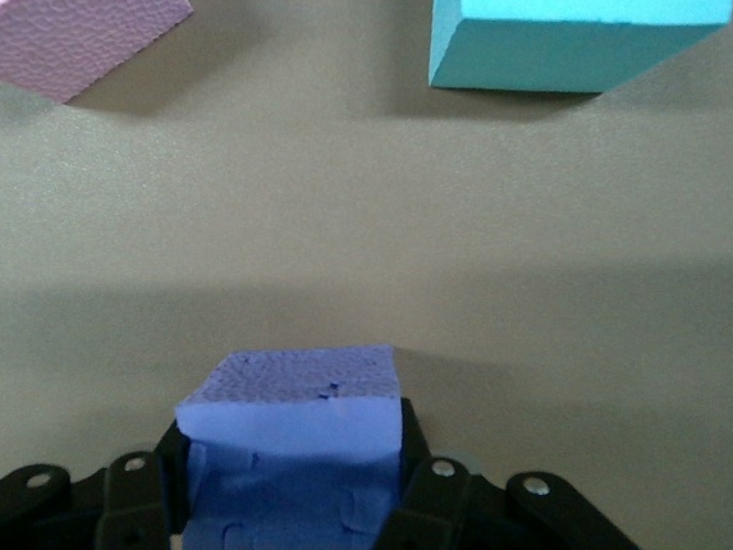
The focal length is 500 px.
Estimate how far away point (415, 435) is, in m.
0.131
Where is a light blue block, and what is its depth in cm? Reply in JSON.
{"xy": [539, 13], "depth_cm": 11.3}
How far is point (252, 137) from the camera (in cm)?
17.8
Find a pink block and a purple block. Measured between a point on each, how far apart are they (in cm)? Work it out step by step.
Pink block: pixel (41, 13), depth ≈ 13.2 cm
Purple block: pixel (294, 429), depth ≈ 12.3 cm
Difference across the image ≈ 12.8 cm
Depth difference = 13.2 − 12.3 = 0.9 cm
Straight-line distance = √(difference across the image² + depth difference²) = √(12.8² + 0.9²) = 12.8 cm
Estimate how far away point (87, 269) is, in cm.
18.5
